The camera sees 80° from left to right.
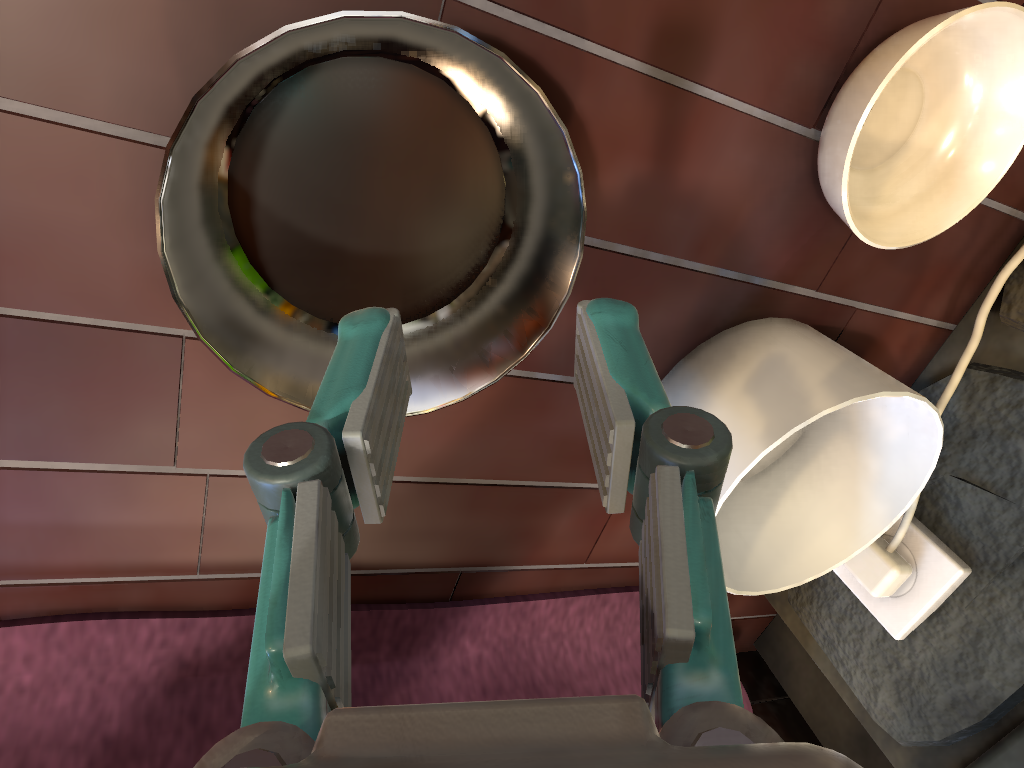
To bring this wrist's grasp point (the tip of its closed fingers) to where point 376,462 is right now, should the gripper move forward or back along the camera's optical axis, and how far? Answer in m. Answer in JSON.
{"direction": "back", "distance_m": 0.024}

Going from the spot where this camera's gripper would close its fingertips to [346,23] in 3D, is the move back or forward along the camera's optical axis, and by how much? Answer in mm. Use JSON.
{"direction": "forward", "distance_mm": 74}

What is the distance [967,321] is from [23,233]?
62.2 centimetres

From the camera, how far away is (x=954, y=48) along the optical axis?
33.4cm

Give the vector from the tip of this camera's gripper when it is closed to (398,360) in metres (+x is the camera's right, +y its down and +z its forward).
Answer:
(-0.021, -0.005, 0.000)

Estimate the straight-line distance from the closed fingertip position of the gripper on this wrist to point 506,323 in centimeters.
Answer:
18.5

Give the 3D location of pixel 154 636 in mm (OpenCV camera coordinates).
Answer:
(-237, 167, 404)

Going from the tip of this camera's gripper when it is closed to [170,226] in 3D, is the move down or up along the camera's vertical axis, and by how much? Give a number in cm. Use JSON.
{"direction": "up", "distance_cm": 5.9}

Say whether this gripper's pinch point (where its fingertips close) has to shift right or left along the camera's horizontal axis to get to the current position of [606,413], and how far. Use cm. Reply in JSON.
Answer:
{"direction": "right", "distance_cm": 2.2}

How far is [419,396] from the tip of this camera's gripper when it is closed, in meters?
0.182

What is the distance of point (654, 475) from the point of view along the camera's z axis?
98 millimetres

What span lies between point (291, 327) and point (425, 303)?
0.072 meters

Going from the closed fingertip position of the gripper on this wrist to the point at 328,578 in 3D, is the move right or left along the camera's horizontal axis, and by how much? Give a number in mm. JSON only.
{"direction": "left", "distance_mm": 22}

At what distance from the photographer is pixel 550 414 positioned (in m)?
0.419

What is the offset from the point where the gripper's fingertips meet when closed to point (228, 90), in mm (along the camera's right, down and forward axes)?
(-97, -104, 81)

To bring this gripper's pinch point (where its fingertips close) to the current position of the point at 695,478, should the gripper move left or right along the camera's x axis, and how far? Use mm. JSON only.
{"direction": "right", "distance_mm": 34}

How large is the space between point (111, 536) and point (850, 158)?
0.465 metres

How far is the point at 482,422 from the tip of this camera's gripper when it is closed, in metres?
0.269

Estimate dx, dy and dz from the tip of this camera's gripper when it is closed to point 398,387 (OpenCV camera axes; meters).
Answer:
(-0.021, 0.001, 0.001)

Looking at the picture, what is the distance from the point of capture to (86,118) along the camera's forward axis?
0.250 meters
